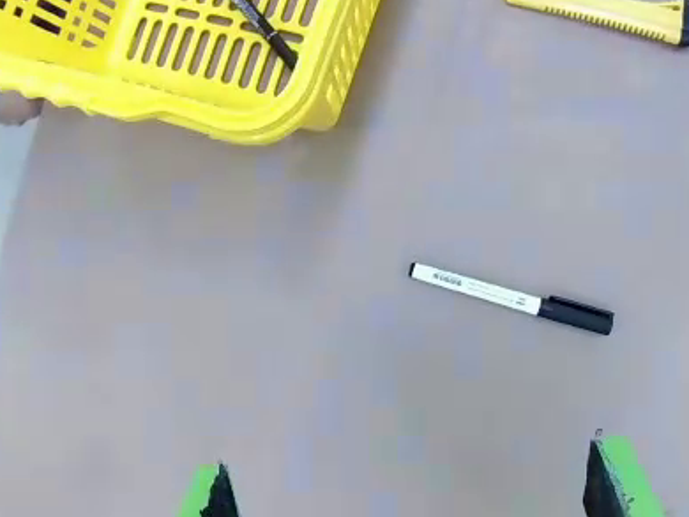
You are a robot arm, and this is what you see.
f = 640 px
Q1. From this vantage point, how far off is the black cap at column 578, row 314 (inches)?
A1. Depth: 15.5 in.

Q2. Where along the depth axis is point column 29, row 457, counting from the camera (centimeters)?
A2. It's 47.6 cm away.

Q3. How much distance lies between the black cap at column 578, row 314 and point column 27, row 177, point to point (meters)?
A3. Roughly 0.430 m in a straight line.

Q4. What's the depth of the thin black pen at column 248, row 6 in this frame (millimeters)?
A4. Roughly 424 mm.

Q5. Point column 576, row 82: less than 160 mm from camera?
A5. no

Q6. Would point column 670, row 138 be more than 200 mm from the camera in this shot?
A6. yes

